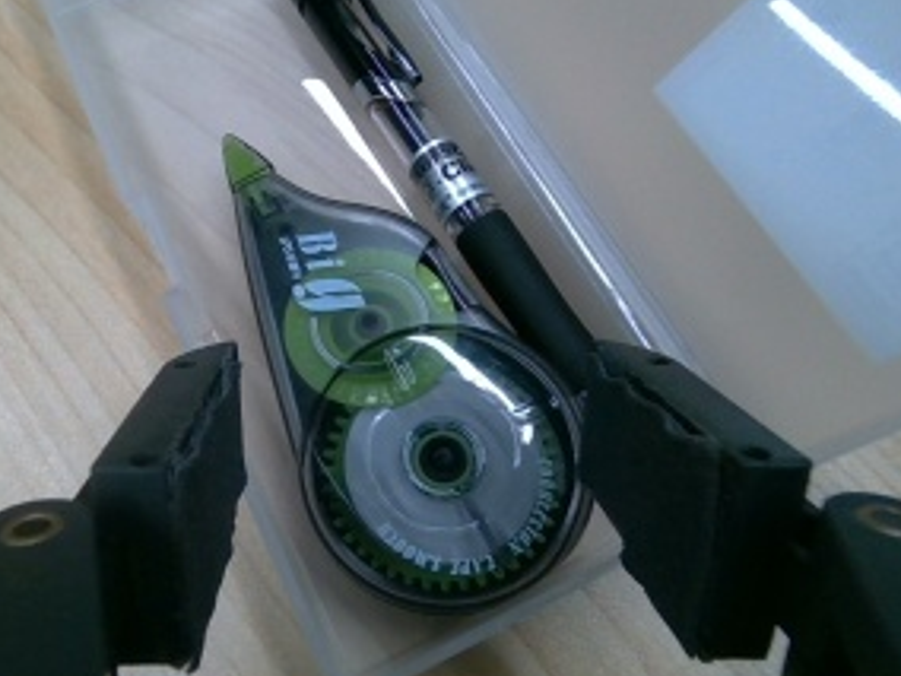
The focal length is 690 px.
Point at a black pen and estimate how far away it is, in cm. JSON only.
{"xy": [480, 223], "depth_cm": 13.5}
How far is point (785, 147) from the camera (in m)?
0.150
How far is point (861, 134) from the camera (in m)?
0.151
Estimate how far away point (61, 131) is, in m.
0.159
